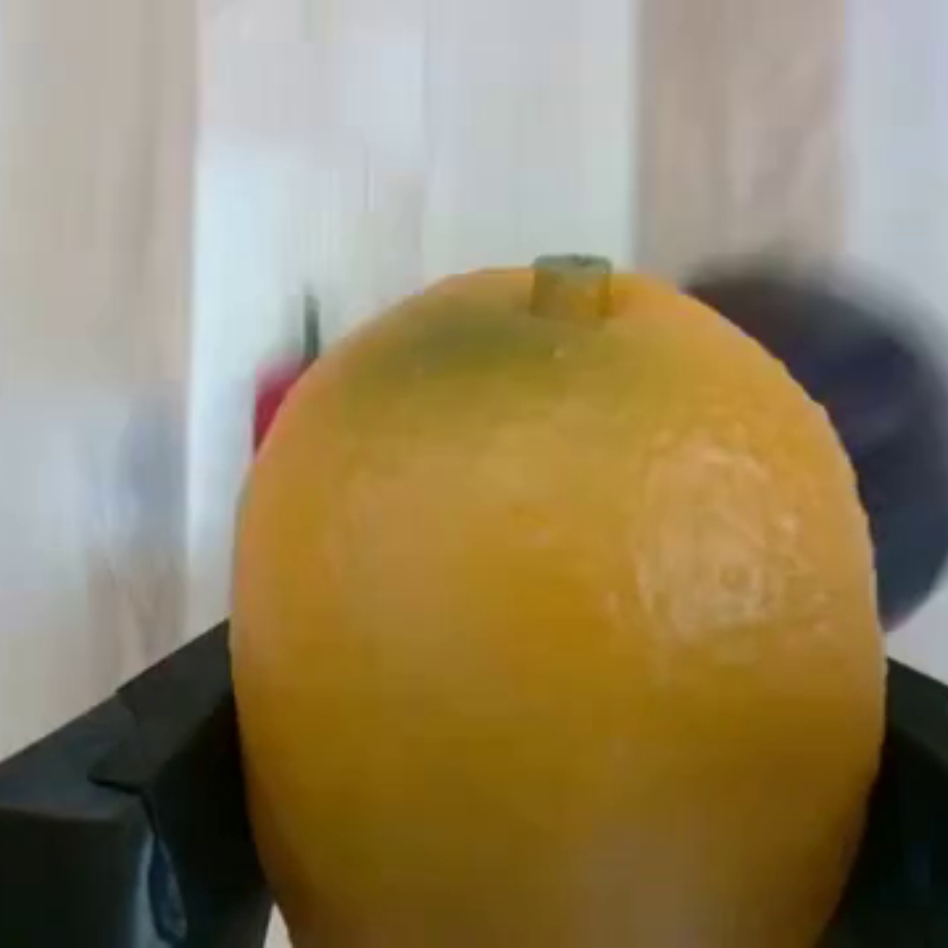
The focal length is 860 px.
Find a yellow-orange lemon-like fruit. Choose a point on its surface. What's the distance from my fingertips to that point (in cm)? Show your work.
Where the fingertips would meet: pixel (511, 632), depth ≈ 11.0 cm
Yellow-orange lemon-like fruit: pixel (556, 606), depth ≈ 5.4 cm
Forward = object depth − fingertip depth = 5.4 − 11.0 = -5.6 cm
Right of the fingertips ≈ -0.2 cm
Down from the fingertips ≈ -1.1 cm
Straight-line distance = √(forward² + right² + down²) = √((-5.6)² + (-0.2)² + (-1.1)²) = 5.7 cm
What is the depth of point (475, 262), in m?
0.169
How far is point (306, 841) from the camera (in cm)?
6.1
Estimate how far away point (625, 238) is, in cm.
17.3
